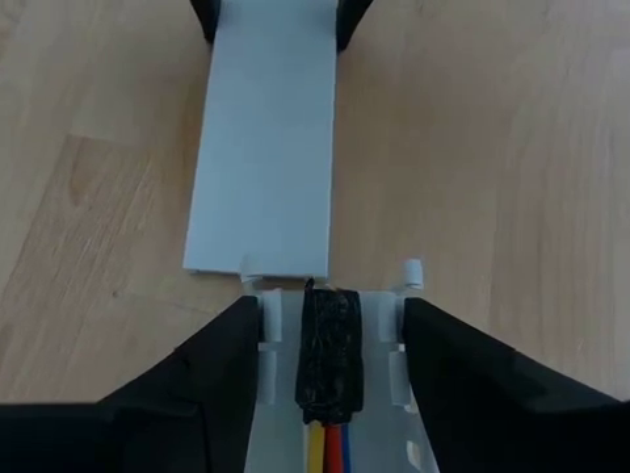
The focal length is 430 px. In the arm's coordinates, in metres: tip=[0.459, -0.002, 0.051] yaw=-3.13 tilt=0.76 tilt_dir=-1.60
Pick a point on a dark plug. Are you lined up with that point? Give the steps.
Dark plug: pixel (328, 351)
Going straight down, the gripper lands at: (326, 314)
Error right in the picture ≈ 0.001 m
Error up in the picture ≈ -0.010 m
Picture right, in the arm's axes = (cos(yaw), sin(yaw)) = (cos(-3.13), sin(-3.13)) = (-1.000, -0.012)
Picture up, in the arm's axes = (-sin(yaw), cos(yaw)) = (0.012, -1.000)
Move = error right × picture right + error up × picture up = 0.001 × (-1.000, -0.012) + (-0.010) × (0.012, -1.000) = (-0.001, 0.010) m
Goal = tip + move = (0.459, -0.002) + (-0.001, 0.010) = (0.458, 0.008) m
Distance to move = √((-0.001)² + 0.010²) = 0.010 m
Lined up (within 0.02 m)? 0.010 < 0.02, so yes
